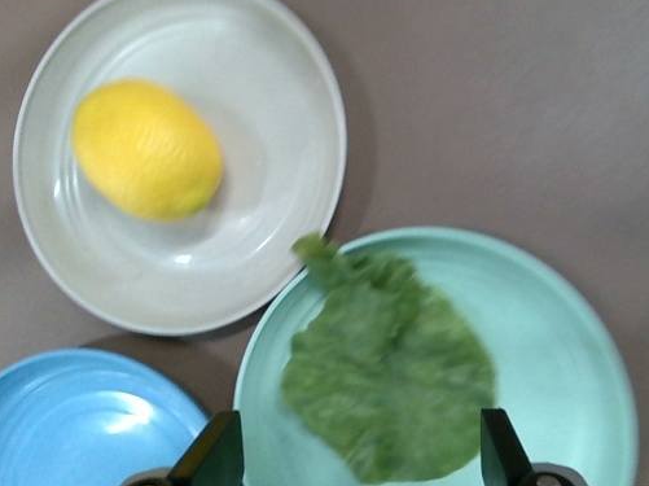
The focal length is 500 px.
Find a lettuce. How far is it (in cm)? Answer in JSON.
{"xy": [389, 373], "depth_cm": 25.4}
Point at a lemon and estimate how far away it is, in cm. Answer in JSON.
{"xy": [145, 148], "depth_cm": 23.1}
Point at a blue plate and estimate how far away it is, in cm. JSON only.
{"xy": [73, 420], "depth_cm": 29.1}
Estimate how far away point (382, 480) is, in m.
0.258
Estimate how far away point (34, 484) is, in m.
0.293
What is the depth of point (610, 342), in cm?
25.2
